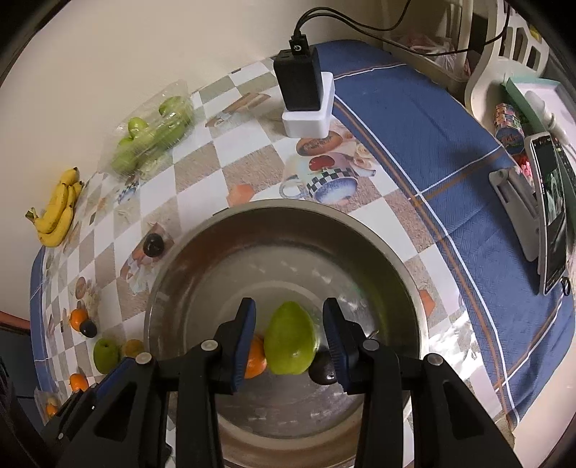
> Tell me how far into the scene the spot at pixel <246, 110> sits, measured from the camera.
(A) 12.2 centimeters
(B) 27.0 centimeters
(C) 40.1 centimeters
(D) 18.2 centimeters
(B) 27.0 centimeters
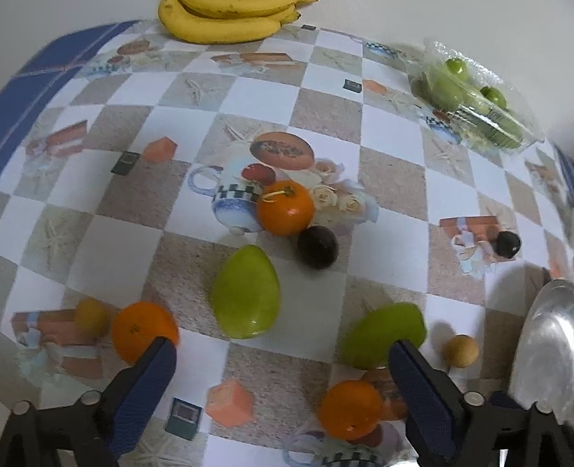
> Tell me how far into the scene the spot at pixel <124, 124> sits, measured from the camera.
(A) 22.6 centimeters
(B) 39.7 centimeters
(A) 22.6 centimeters
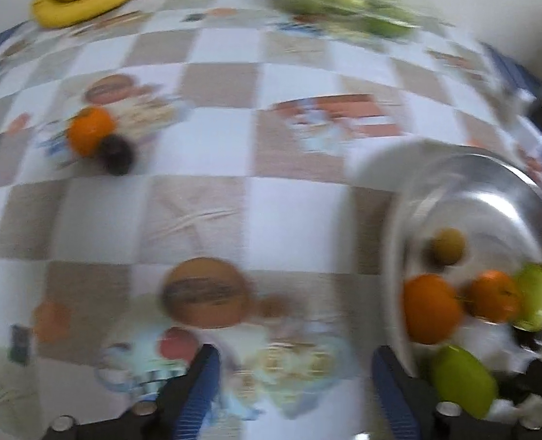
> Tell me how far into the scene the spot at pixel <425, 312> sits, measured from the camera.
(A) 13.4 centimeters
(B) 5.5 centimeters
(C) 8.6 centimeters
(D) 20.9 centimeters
(A) 13.4 centimeters
